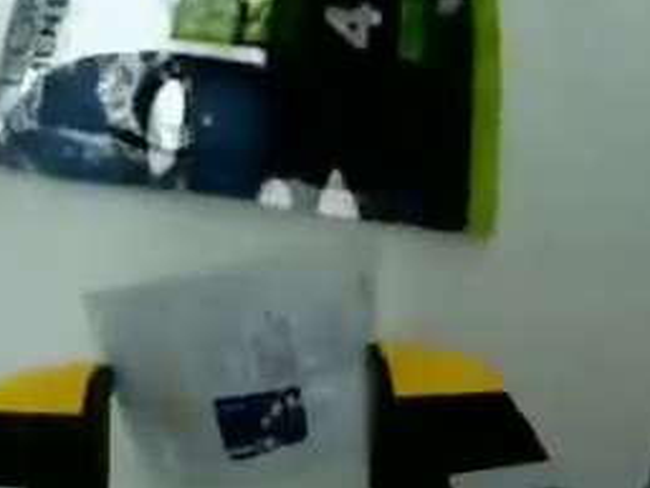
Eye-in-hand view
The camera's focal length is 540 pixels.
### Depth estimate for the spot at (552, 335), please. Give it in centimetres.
14.9

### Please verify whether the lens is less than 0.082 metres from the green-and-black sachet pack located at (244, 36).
No.

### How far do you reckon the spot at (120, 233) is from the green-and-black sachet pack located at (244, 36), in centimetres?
6.5

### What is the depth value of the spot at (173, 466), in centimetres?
13.7

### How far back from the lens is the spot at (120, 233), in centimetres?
13.9

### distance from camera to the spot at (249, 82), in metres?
0.139

